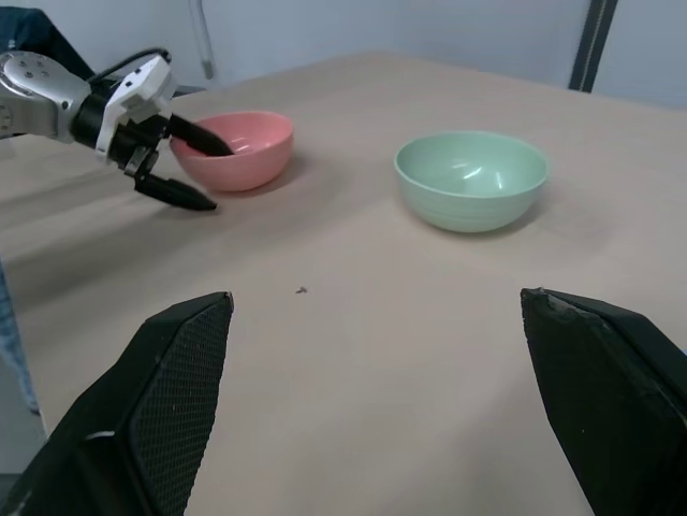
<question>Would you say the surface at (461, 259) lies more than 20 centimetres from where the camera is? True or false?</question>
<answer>True.</answer>
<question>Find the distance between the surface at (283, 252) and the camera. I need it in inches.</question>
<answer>The surface at (283, 252) sits about 13.7 inches away.</answer>
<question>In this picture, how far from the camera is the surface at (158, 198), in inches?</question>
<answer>Somewhere near 15.4 inches.</answer>
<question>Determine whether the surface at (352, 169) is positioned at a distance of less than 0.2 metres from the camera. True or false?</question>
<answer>False.</answer>
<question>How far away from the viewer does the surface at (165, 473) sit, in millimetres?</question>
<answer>Somewhere near 64 millimetres.</answer>
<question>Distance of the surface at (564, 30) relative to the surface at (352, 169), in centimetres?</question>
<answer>About 67.4 centimetres, straight-line.</answer>
